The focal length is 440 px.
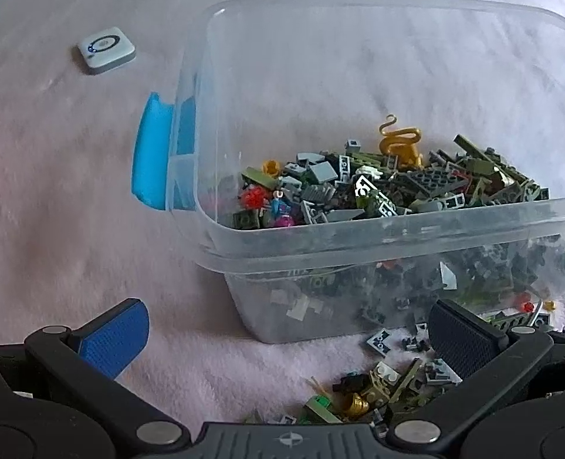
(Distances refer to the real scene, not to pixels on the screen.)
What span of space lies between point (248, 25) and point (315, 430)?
0.825 ft

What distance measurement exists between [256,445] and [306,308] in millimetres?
174

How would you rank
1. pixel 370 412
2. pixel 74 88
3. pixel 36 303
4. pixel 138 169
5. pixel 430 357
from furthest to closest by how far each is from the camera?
pixel 74 88 → pixel 36 303 → pixel 430 357 → pixel 370 412 → pixel 138 169

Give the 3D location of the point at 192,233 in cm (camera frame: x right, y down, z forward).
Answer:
(-3.3, 0.2, 15.7)

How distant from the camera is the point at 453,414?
6.5 cm

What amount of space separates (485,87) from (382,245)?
228 millimetres

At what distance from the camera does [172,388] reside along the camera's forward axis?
252 mm

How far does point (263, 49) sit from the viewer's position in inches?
10.66

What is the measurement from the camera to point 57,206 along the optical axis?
33.7 centimetres

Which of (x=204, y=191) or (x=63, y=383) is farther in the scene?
(x=204, y=191)

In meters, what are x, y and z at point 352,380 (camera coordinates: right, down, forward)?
(0.040, 0.089, 0.244)

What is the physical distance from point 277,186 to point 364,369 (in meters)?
0.150

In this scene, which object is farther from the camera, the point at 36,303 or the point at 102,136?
the point at 102,136

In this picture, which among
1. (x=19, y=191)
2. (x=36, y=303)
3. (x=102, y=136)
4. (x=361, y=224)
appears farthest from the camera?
(x=102, y=136)

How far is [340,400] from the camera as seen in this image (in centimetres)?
24.4

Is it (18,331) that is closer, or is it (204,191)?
(204,191)

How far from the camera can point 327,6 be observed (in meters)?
0.256

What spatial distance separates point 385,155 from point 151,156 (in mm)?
200

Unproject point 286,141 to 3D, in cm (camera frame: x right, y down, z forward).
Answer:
(0.3, -7.4, 36.6)

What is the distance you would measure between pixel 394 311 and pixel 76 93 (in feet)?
1.323

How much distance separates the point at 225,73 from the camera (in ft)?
0.842

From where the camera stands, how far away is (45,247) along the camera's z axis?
0.314 meters

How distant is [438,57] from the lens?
28.9 centimetres
